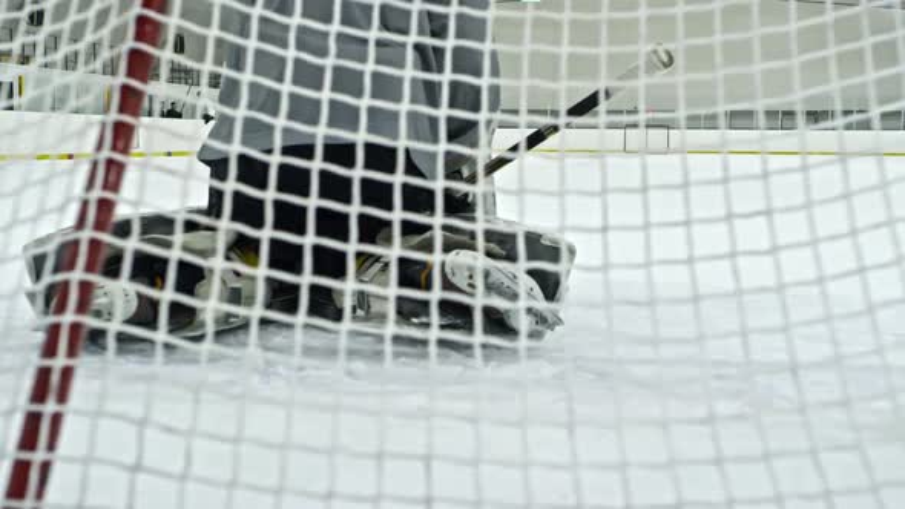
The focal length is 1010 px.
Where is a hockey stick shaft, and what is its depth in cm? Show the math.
Pixel: (580, 109)
Edges: (465, 181), (671, 52)
Span in the image = sqrt((671 - 465)**2 + (181 - 52)**2) = 243 px
Real span ~ 60.0 cm
Distance = focal length * real span / span in the image = 1010 * 60.0 / 243 = 249.4 cm
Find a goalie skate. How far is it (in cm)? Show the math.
Pixel: (502, 288)
Edges: (447, 256), (556, 327)
Span in the image = sqrt((556 - 447)**2 + (327 - 256)**2) = 130 px
Real span ~ 26.1 cm
Distance = focal length * real span / span in the image = 1010 * 26.1 / 130 = 202.8 cm
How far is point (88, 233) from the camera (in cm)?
146.6
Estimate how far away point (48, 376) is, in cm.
143.2
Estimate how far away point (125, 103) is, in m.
1.508
